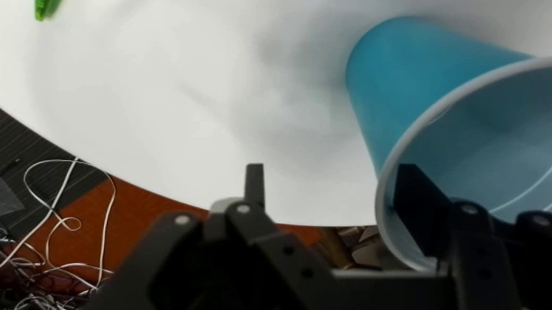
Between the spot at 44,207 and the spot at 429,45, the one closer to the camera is the spot at 429,45.
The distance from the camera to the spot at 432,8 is 22.0 cm.
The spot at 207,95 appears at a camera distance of 23.5 cm.
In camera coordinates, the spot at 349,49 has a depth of 22.8 cm.
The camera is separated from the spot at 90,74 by 22.0 cm.
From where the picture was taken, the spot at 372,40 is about 20.9 cm away.
